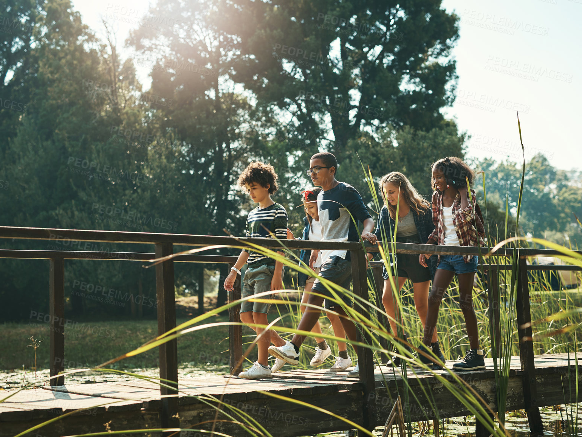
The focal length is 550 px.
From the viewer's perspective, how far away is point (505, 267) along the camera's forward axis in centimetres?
225

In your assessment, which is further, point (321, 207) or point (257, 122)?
point (257, 122)

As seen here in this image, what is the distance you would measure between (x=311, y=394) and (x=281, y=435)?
0.27 m

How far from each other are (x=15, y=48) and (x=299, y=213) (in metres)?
12.7

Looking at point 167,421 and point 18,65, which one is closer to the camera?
point 167,421

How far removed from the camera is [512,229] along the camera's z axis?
16.1m

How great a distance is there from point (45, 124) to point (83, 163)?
2.41 metres

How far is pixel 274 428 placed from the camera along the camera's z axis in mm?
2913

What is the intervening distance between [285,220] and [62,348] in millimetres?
1698

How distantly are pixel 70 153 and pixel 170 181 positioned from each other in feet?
11.7

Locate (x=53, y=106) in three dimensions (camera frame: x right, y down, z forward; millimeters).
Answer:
(-8258, -3871, 18919)

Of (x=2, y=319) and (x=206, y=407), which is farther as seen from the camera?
(x=2, y=319)

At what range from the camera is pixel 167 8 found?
21.4 m

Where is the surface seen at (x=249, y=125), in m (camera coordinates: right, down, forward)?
(-1.58, -3.52, 20.79)

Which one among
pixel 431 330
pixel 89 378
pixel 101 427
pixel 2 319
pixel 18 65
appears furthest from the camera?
pixel 18 65

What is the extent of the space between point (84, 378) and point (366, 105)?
1561 centimetres

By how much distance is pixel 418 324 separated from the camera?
6.03 metres

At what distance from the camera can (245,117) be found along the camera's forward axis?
20.9 meters

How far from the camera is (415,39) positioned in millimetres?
20690

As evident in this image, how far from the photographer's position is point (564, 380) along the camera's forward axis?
419 centimetres

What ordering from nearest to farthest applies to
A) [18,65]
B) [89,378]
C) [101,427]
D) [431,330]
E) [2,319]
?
[101,427], [431,330], [89,378], [2,319], [18,65]

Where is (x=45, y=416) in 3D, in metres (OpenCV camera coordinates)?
(-1.01, 0.81, 2.24)

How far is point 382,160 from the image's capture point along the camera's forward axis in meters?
17.9
